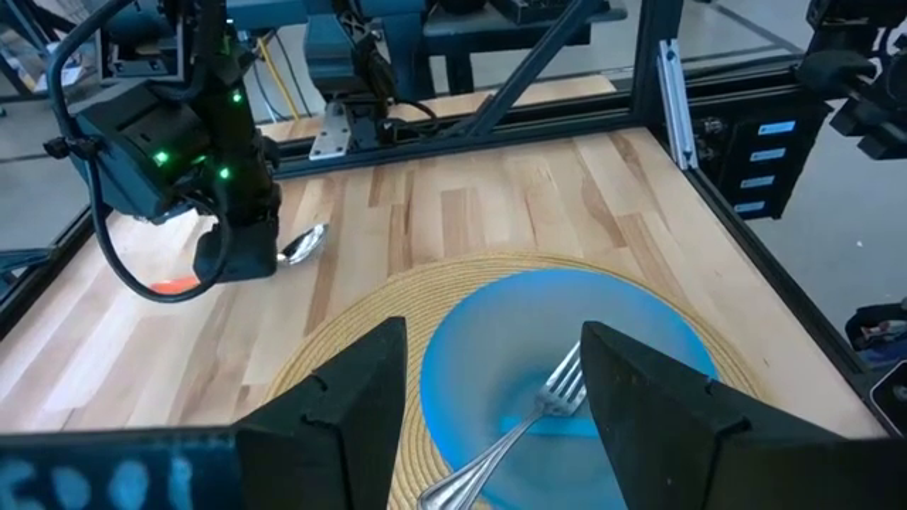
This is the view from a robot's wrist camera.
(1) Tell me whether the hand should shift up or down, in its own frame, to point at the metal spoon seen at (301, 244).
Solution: You'd move down.
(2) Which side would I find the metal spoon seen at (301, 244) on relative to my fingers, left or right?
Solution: Easy: left.
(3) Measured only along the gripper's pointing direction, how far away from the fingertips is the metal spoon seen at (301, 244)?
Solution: About 38.1 cm along the axis.
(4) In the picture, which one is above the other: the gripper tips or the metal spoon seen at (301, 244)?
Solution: The metal spoon seen at (301, 244) appears above the gripper tips in the picture.
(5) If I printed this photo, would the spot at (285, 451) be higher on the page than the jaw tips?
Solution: No.
